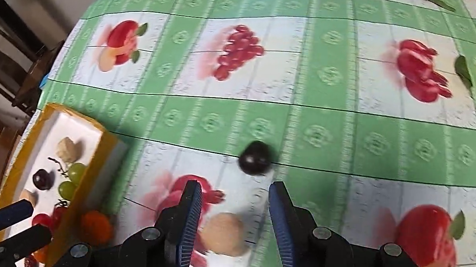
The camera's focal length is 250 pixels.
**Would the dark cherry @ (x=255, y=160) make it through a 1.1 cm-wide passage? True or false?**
False

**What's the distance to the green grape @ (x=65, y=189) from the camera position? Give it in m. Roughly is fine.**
0.22

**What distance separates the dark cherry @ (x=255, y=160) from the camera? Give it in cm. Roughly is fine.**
19

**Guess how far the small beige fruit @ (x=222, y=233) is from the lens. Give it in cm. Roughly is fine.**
15

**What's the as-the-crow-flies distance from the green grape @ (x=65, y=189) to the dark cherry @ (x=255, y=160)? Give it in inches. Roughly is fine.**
8

